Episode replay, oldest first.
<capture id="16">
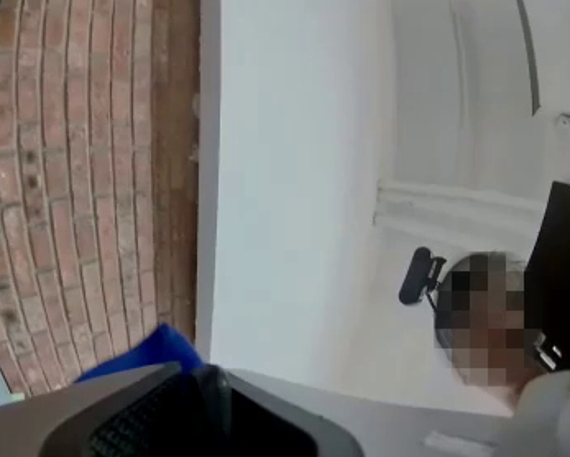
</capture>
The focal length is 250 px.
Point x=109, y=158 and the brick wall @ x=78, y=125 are 0.117 metres apart.
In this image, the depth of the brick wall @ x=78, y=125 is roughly 0.437 metres.
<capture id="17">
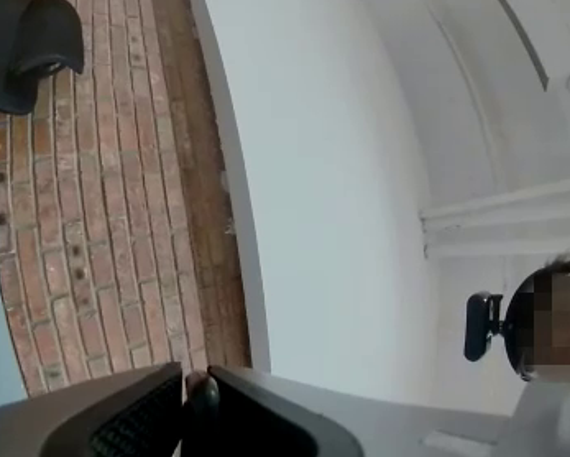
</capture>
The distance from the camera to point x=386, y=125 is 1.438 metres.
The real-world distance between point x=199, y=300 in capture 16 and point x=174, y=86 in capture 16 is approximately 0.696 metres.
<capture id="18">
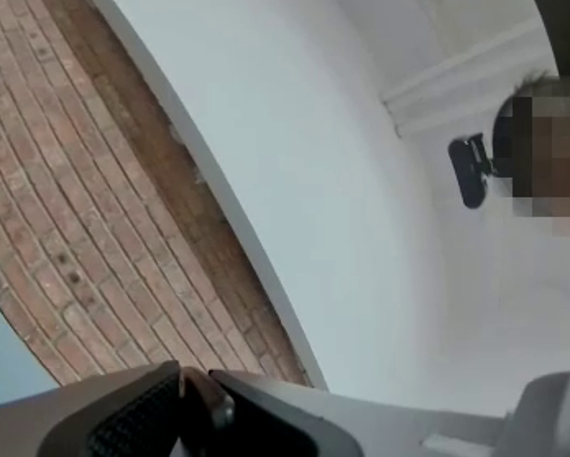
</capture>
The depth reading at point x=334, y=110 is 1.085 metres.
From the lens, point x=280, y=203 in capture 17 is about 0.765 metres away.
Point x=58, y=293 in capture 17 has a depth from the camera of 0.412 metres.
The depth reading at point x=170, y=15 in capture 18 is 0.594 metres.
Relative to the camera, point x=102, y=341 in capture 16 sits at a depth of 0.576 metres.
